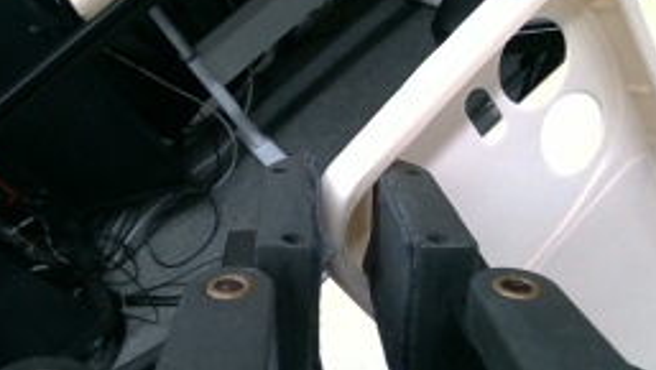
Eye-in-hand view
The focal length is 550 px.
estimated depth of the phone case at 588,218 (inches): 6.6
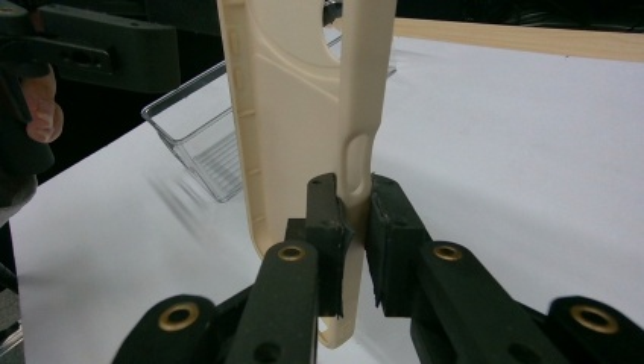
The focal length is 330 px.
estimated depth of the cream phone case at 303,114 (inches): 3.9
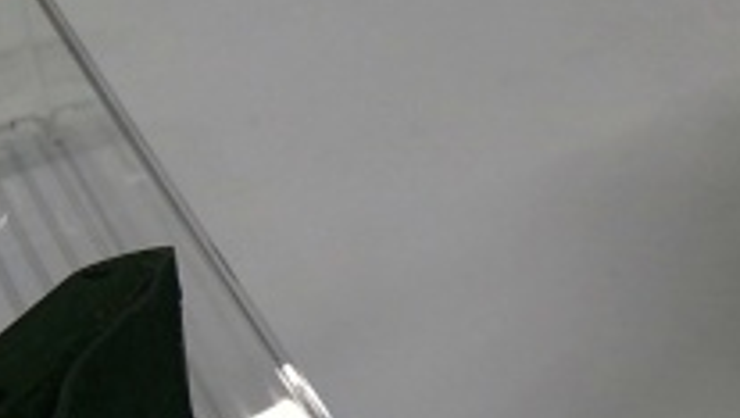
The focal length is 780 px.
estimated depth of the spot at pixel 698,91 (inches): 14.1
